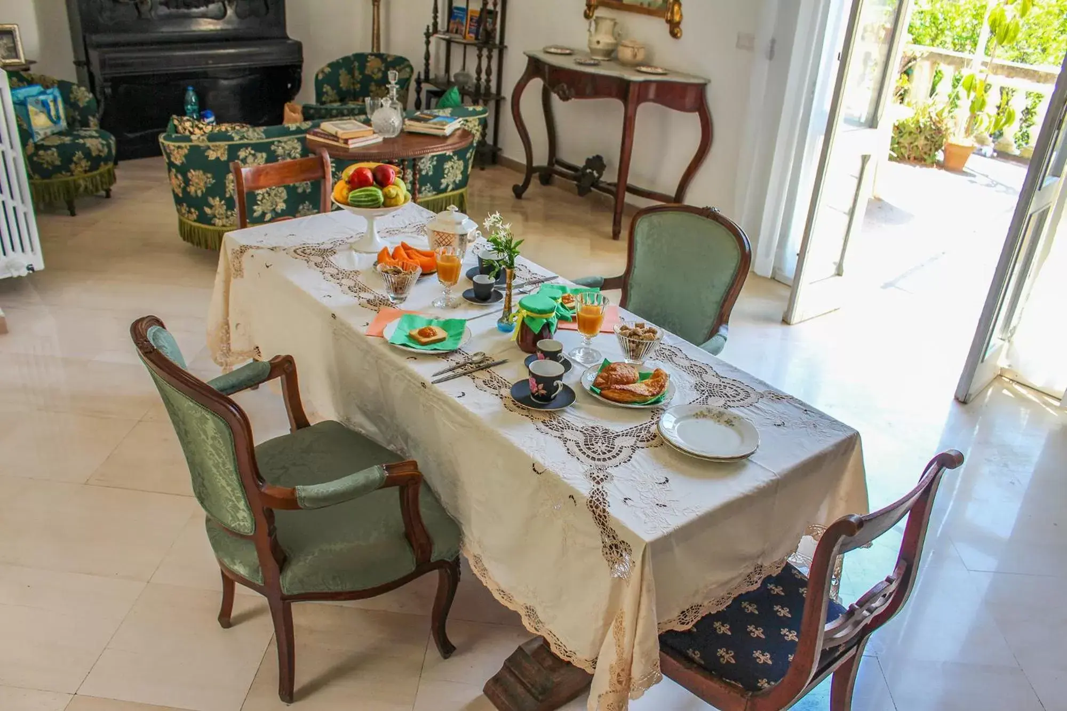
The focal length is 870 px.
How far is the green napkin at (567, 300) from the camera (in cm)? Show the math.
Edges: (540, 286), (598, 293)
Actual size across the line of sight ≈ 17.0 cm
Size in the image = √((598 − 540)² + (293 − 286)²) = 58 px
Distance from the camera = focal length × actual size ÷ size in the image = 870 × 17.0 ÷ 58 = 255.0 cm
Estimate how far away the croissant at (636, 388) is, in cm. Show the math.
Edges: (601, 396), (667, 374)
Actual size across the line of sight ≈ 16.2 cm
Size in the image = √((667 − 601)² + (396 − 374)²) = 70 px
Distance from the camera = focal length × actual size ÷ size in the image = 870 × 16.2 ÷ 70 = 201.3 cm
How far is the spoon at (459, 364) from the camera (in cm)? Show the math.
Edges: (433, 373), (486, 356)
Actual size across the line of sight ≈ 13.9 cm
Size in the image = √((486 − 433)² + (373 − 356)²) = 56 px
Distance from the camera = focal length × actual size ÷ size in the image = 870 × 13.9 ÷ 56 = 215.9 cm
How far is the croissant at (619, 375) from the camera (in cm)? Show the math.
Edges: (593, 381), (639, 373)
Actual size across the line of sight ≈ 10.9 cm
Size in the image = √((639 − 593)² + (381 − 373)²) = 47 px
Distance from the camera = focal length × actual size ÷ size in the image = 870 × 10.9 ÷ 47 = 201.8 cm
